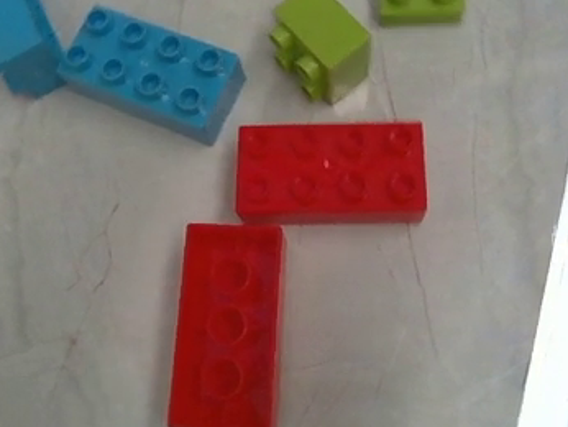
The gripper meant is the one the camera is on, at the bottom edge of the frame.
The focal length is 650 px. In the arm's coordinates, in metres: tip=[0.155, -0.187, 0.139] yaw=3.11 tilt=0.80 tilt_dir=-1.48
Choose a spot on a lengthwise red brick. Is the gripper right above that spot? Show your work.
Lengthwise red brick: pixel (225, 329)
Spot straight below the gripper: (312, 404)
Gap right in the picture: about -0.026 m
Gap up in the picture: about 0.023 m
Picture right, in the arm's axes = (cos(yaw), sin(yaw)) = (cos(3.11), sin(3.11)) = (-1.000, 0.032)
Picture up, in the arm's axes = (-sin(yaw), cos(yaw)) = (-0.032, -1.000)
Move = gap right * picture right + gap up * picture up = -0.026 * (-1.000, 0.032) + 0.023 * (-0.032, -1.000) = (0.025, -0.024) m
Goal = tip + move = (0.155, -0.187) + (0.025, -0.024) = (0.180, -0.211) m
Length of the move = sqrt(0.025^2 + (-0.024)^2) = 0.035 m
Lined up (within 0.02 m)? 0.035 >= 0.02, so no
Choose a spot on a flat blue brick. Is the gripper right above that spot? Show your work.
Flat blue brick: pixel (151, 69)
Spot straight below the gripper: (312, 404)
Gap right in the picture: about -0.054 m
Gap up in the picture: about 0.116 m
Picture right, in the arm's axes = (cos(yaw), sin(yaw)) = (cos(3.11), sin(3.11)) = (-1.000, 0.032)
Picture up, in the arm's axes = (-sin(yaw), cos(yaw)) = (-0.032, -1.000)
Move = gap right * picture right + gap up * picture up = -0.054 * (-1.000, 0.032) + 0.116 * (-0.032, -1.000) = (0.050, -0.118) m
Goal = tip + move = (0.155, -0.187) + (0.050, -0.118) = (0.205, -0.305) m
Length of the move = sqrt(0.050^2 + (-0.118)^2) = 0.128 m
Lined up (within 0.02 m)? 0.128 >= 0.02, so no
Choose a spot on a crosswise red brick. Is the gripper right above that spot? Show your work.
Crosswise red brick: pixel (332, 171)
Spot straight below the gripper: (312, 404)
Gap right in the picture: about 0.010 m
Gap up in the picture: about 0.074 m
Picture right, in the arm's axes = (cos(yaw), sin(yaw)) = (cos(3.11), sin(3.11)) = (-1.000, 0.032)
Picture up, in the arm's axes = (-sin(yaw), cos(yaw)) = (-0.032, -1.000)
Move = gap right * picture right + gap up * picture up = 0.010 * (-1.000, 0.032) + 0.074 * (-0.032, -1.000) = (-0.012, -0.074) m
Goal = tip + move = (0.155, -0.187) + (-0.012, -0.074) = (0.143, -0.261) m
Length of the move = sqrt((-0.012)^2 + (-0.074)^2) = 0.075 m
Lined up (within 0.02 m)? 0.075 >= 0.02, so no
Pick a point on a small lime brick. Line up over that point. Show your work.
Small lime brick: pixel (322, 40)
Spot straight below the gripper: (312, 404)
Gap right in the picture: about 0.008 m
Gap up in the picture: about 0.117 m
Picture right, in the arm's axes = (cos(yaw), sin(yaw)) = (cos(3.11), sin(3.11)) = (-1.000, 0.032)
Picture up, in the arm's axes = (-sin(yaw), cos(yaw)) = (-0.032, -1.000)
Move = gap right * picture right + gap up * picture up = 0.008 * (-1.000, 0.032) + 0.117 * (-0.032, -1.000) = (-0.012, -0.117) m
Goal = tip + move = (0.155, -0.187) + (-0.012, -0.117) = (0.143, -0.304) m
Length of the move = sqrt((-0.012)^2 + (-0.117)^2) = 0.118 m
Lined up to begin with (within 0.02 m)? 0.118 >= 0.02, so no
